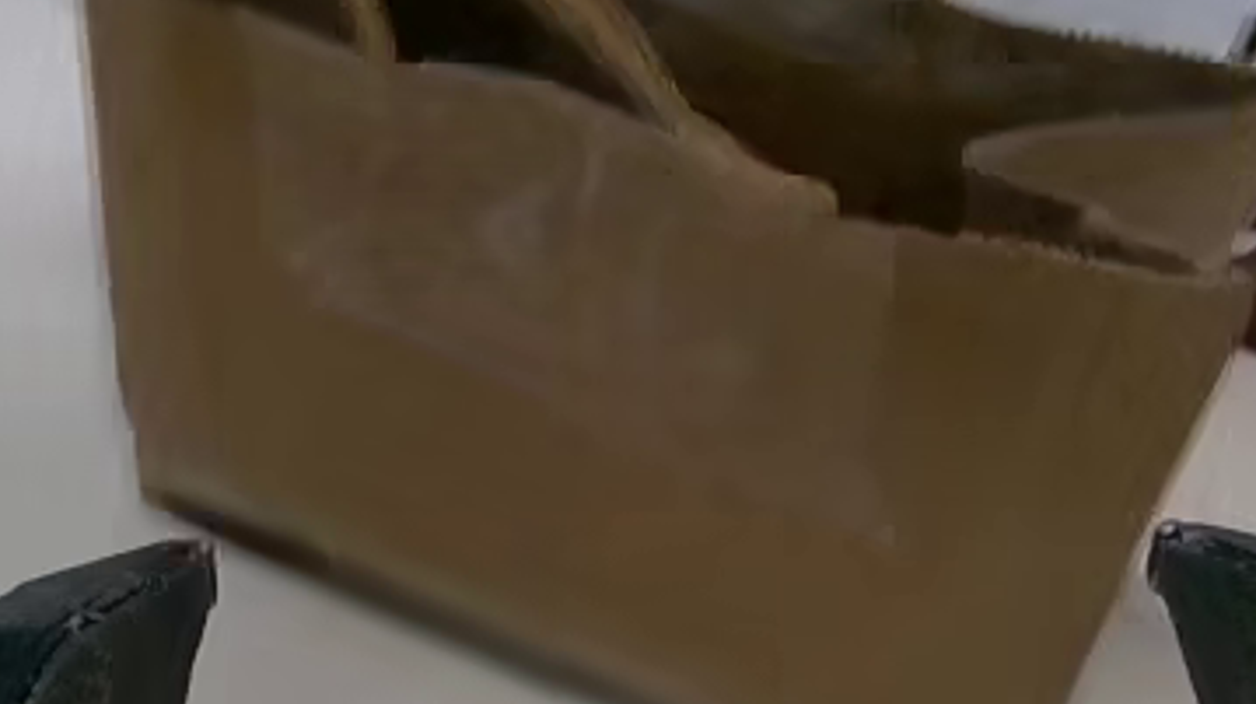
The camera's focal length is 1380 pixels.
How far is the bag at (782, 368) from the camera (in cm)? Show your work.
True span ≈ 19.8 cm
Edge pixels: (96, 127), (1155, 500)
Span in pixels = sqrt((1155 - 96)^2 + (500 - 127)^2) = 1123 px
Depth = focal length * true span / span in pixels = 1380 * 19.8 / 1123 = 24.3 cm
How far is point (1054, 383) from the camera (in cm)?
20.3
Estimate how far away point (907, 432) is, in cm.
21.7
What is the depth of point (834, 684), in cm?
24.7
